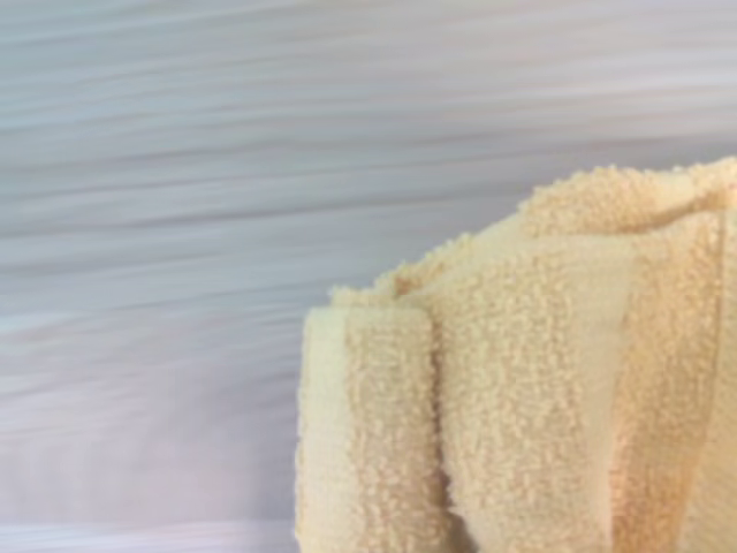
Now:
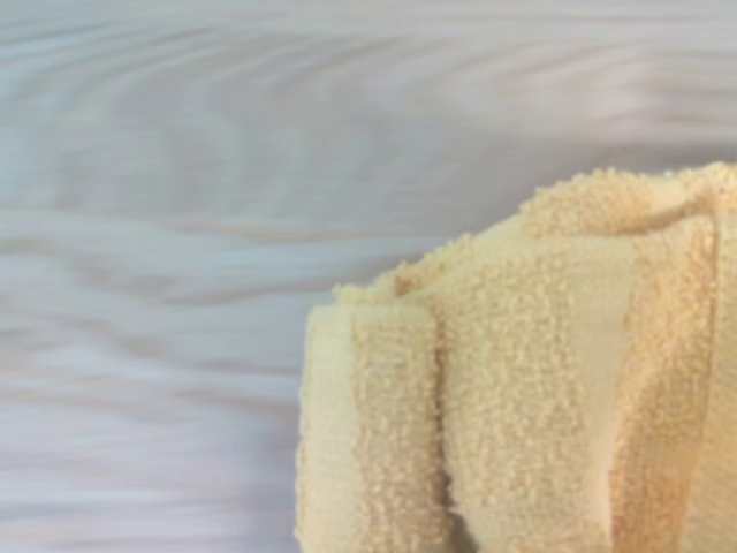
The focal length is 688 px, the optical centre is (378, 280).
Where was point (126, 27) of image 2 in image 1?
out of view
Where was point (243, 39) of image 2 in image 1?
out of view
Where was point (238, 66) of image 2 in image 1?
out of view
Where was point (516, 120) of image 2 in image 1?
out of view
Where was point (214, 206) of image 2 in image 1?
out of view
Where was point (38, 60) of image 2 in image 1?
out of view
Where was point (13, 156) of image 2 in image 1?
out of view
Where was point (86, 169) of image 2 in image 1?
out of view
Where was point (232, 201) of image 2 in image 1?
out of view
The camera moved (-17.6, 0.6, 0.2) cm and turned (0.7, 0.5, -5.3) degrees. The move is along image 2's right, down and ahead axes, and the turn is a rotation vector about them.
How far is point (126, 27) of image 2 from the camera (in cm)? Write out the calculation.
Same point in image 1: out of view, so can't triangulate
Estimated depth ≈ 19.5 cm
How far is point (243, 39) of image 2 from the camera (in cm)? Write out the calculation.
Same point in image 1: out of view, so can't triangulate
Estimated depth ≈ 19.5 cm
